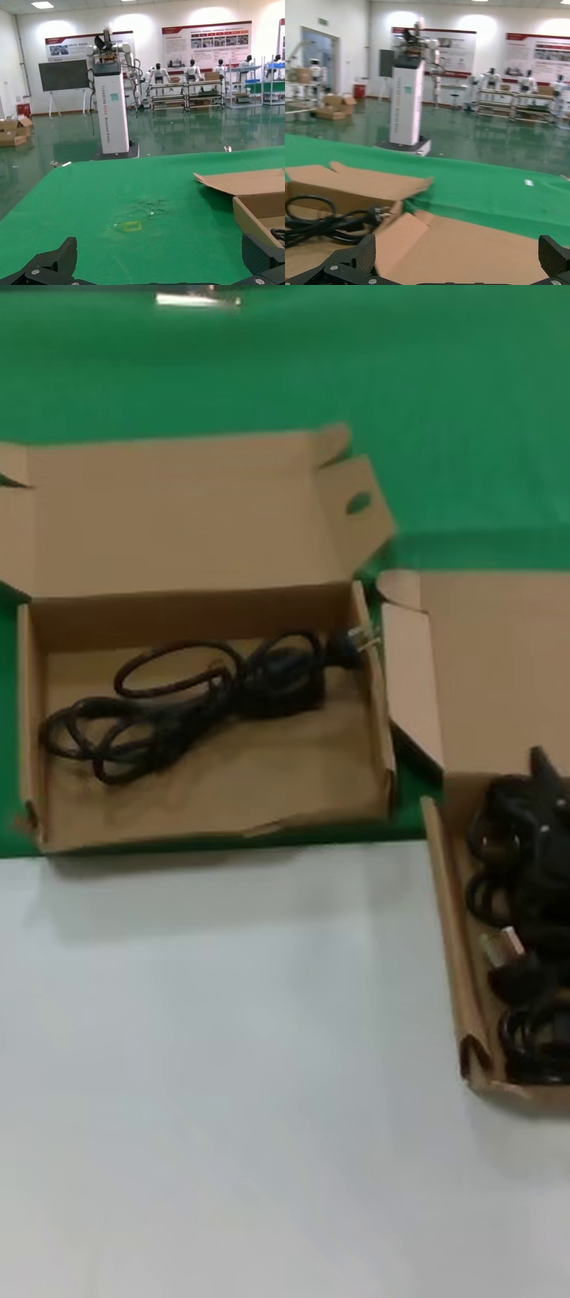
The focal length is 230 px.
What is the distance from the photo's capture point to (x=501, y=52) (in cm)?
594.4

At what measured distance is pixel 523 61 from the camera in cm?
585.0

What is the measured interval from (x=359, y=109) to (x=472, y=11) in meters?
3.801

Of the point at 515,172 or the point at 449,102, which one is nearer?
the point at 515,172

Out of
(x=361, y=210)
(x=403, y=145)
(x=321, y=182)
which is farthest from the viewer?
(x=403, y=145)

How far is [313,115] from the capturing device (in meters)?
4.971

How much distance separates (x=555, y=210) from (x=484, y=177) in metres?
0.215

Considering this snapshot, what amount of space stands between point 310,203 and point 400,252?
0.248m

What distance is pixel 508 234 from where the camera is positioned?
430 millimetres

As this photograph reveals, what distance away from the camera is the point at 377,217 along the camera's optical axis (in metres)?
0.396

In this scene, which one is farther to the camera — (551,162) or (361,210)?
(551,162)

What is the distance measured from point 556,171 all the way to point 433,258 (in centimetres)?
297.8

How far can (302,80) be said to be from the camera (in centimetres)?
469.1

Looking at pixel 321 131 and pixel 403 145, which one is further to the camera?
pixel 321 131

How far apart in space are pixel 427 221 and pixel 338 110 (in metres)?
5.007

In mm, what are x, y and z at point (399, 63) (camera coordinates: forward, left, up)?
(2493, 298, 843)

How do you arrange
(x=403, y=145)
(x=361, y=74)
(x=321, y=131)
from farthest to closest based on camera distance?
(x=361, y=74) > (x=321, y=131) > (x=403, y=145)

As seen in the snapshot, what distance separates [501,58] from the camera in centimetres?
598.6

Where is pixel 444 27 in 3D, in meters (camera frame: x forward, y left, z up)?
(6.118, -0.464, 3.036)

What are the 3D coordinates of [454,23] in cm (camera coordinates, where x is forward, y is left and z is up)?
(605.3, -69.3, 312.0)

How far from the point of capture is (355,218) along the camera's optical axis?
0.403m

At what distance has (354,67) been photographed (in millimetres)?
6644

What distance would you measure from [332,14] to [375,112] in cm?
270.9
